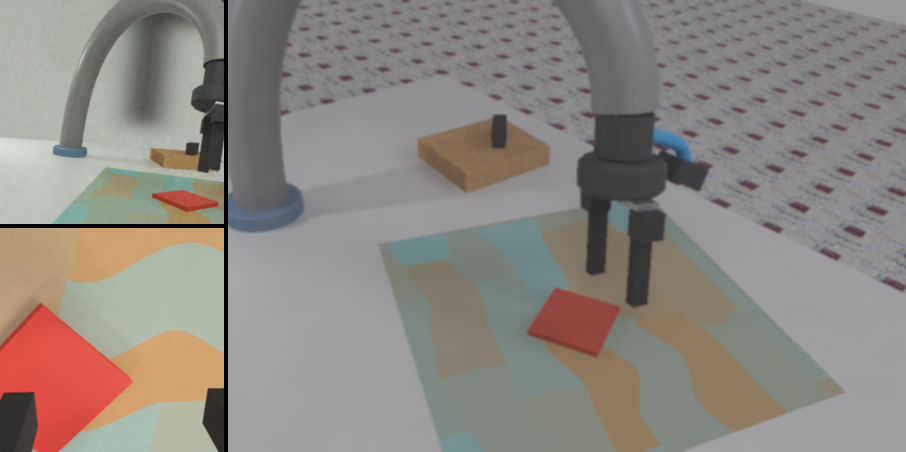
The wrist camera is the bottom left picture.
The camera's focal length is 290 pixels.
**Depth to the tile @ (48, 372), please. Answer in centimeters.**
About 15.3 cm.

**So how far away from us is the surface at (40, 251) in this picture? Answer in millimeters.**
That's 131 mm.

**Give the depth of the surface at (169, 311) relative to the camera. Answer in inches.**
Maybe 6.6 in.

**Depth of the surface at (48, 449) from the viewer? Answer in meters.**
Roughly 0.177 m.

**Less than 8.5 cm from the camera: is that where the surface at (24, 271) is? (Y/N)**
N

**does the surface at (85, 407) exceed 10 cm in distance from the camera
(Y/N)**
Y

